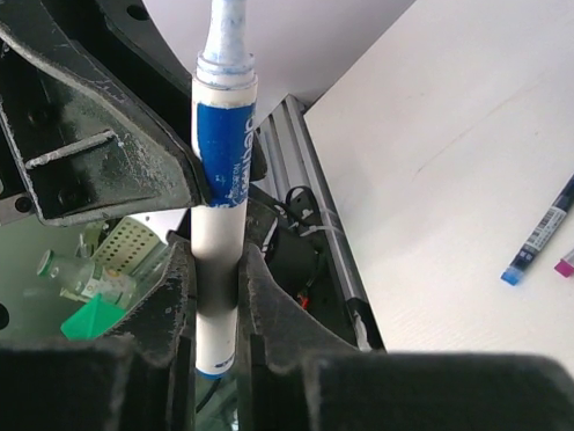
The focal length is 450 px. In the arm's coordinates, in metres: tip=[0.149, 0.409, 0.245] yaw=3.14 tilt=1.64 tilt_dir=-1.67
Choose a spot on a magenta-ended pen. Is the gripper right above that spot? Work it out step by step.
Magenta-ended pen: pixel (568, 262)
Where the gripper would land: (221, 249)
Gap right in the picture ≈ 0.045 m
Gap up in the picture ≈ 0.070 m (measured in the arm's xy plane; from this camera angle, the point appears below the landing spot)
Picture right, in the arm's axes = (cos(yaw), sin(yaw)) = (cos(3.14), sin(3.14)) = (-1.000, 0.002)
Picture up, in the arm's axes = (-sin(yaw), cos(yaw)) = (-0.002, -1.000)
Move = gap right · picture right + gap up · picture up = 0.045 · (-1.000, 0.002) + 0.070 · (-0.002, -1.000) = (-0.045, -0.070) m
Target = tip + move = (0.149, 0.409) + (-0.045, -0.070) = (0.104, 0.339) m
Length of the move = √((-0.045)² + (-0.070)²) = 0.083 m
Lined up (within 0.02 m)? 0.083 ≥ 0.02, so no
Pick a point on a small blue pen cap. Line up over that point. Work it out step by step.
Small blue pen cap: pixel (513, 276)
Where the gripper would land: (221, 249)
Gap right in the picture ≈ 0.013 m
Gap up in the picture ≈ 0.079 m (measured in the arm's xy plane; from this camera angle, the point appears below the landing spot)
Picture right, in the arm's axes = (cos(yaw), sin(yaw)) = (cos(3.14), sin(3.14)) = (-1.000, 0.002)
Picture up, in the arm's axes = (-sin(yaw), cos(yaw)) = (-0.002, -1.000)
Move = gap right · picture right + gap up · picture up = 0.013 · (-1.000, 0.002) + 0.079 · (-0.002, -1.000) = (-0.013, -0.079) m
Target = tip + move = (0.149, 0.409) + (-0.013, -0.079) = (0.136, 0.330) m
Length of the move = √((-0.013)² + (-0.079)²) = 0.080 m
Lined up to begin with (within 0.02 m)? 0.080 ≥ 0.02, so no
